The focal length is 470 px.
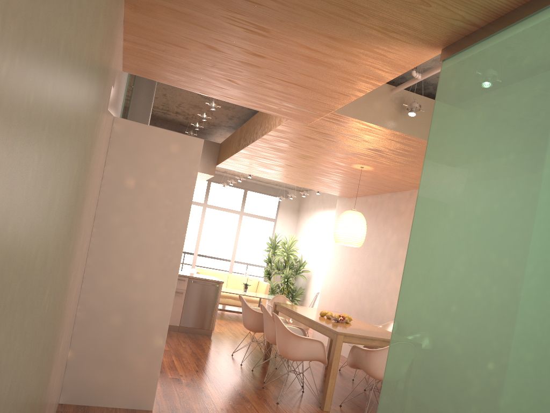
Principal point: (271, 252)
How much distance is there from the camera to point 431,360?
2.06 metres

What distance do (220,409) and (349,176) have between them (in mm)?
3978

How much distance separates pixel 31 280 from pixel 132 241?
8.56ft

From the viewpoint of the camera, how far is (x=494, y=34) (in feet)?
6.74

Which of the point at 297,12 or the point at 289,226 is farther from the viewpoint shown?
the point at 289,226

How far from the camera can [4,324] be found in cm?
99

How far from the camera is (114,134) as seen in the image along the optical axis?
3.71 metres

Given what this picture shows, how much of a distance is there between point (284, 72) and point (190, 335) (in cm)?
507

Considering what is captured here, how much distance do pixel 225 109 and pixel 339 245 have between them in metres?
3.48

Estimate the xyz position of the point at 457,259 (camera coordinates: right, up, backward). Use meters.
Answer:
(0.79, -0.03, -2.02)

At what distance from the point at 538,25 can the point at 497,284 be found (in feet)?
3.32

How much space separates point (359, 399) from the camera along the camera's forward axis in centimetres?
546

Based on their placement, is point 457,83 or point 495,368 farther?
point 457,83

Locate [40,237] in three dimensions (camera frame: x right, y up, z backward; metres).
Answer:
(-0.61, 0.04, -1.24)

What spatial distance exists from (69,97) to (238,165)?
6.53 metres

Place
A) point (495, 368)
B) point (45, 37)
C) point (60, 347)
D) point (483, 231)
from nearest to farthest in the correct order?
point (45, 37)
point (495, 368)
point (483, 231)
point (60, 347)

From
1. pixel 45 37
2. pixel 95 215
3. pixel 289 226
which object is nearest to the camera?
pixel 45 37

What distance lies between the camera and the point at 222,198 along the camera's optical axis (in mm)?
12726

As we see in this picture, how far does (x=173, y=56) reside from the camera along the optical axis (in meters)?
3.16

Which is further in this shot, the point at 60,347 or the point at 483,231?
the point at 60,347

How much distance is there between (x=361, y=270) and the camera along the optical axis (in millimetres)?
8031

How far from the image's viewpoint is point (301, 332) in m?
5.34

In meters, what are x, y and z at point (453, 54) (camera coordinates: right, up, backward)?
(0.88, 0.96, -2.30)
